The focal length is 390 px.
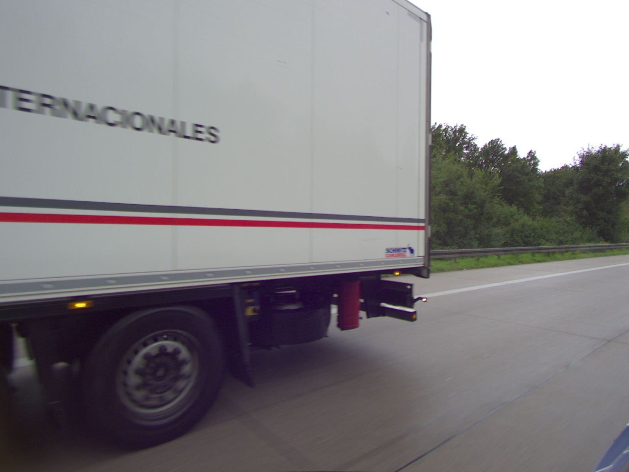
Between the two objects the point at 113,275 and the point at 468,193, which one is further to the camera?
the point at 468,193

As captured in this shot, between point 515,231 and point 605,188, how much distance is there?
46.8ft

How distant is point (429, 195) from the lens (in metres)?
23.7

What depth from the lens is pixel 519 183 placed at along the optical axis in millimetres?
70780

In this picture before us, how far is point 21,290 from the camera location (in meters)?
2.14

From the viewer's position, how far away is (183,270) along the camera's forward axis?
2.64 meters

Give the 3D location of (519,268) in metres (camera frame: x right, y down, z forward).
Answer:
(8.33, 1.29, 15.60)

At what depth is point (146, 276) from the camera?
97.1 inches

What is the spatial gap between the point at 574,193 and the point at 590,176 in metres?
2.10

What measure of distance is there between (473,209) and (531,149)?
62567mm

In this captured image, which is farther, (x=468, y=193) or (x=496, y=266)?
(x=468, y=193)

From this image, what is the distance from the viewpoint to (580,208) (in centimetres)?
3729

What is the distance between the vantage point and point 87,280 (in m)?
2.30

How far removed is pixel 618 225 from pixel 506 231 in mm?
15570

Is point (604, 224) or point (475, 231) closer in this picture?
point (475, 231)

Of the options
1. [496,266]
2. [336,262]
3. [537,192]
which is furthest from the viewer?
[537,192]

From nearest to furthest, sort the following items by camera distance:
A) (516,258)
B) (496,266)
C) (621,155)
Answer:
(496,266) → (516,258) → (621,155)

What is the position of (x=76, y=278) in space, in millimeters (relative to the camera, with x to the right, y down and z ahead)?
(-1368, 235, 2294)

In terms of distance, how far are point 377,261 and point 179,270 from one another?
2.05 meters

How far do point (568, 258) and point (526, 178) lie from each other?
177 feet

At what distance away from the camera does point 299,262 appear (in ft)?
10.7

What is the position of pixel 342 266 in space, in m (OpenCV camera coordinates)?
(0.26, 0.27, 3.65)

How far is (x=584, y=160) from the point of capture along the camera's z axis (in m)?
38.2
